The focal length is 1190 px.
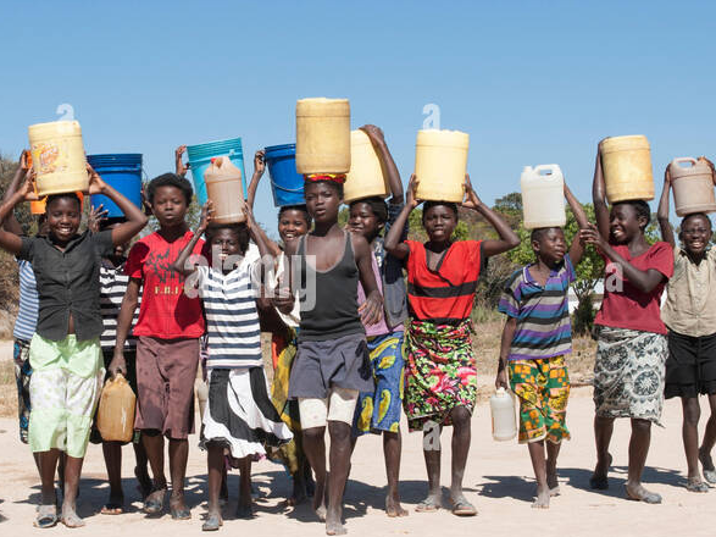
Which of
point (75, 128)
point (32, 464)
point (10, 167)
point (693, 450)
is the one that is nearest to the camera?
point (75, 128)

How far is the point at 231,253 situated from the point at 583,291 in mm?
24518

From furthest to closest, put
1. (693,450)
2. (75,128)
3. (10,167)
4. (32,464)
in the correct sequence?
1. (10,167)
2. (32,464)
3. (693,450)
4. (75,128)

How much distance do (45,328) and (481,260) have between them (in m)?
2.97

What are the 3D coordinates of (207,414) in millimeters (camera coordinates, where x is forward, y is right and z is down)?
(7876, -1002, 973)

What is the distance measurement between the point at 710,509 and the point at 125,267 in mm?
4352

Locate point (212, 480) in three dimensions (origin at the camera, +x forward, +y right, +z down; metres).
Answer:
(7.71, -0.95, 1.39)

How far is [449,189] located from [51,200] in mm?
2608

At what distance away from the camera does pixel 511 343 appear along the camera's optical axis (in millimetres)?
8546

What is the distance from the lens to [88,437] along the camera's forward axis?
311 inches

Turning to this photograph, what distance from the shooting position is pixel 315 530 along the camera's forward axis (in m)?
7.68

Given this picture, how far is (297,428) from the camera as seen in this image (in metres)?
8.24

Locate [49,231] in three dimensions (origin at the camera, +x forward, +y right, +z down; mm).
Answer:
(7718, -2028, -248)

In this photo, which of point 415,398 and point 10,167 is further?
point 10,167

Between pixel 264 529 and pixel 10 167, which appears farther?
pixel 10 167

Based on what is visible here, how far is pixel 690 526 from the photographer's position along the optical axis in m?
7.66

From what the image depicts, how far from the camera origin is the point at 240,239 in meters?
7.92

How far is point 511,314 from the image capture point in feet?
28.1

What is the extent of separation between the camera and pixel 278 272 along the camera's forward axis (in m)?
7.74

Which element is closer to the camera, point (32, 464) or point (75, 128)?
point (75, 128)

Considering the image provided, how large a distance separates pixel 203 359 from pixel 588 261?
73.4ft

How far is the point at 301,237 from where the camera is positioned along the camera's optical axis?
7.76 m

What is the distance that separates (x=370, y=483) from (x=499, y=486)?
1.04 m
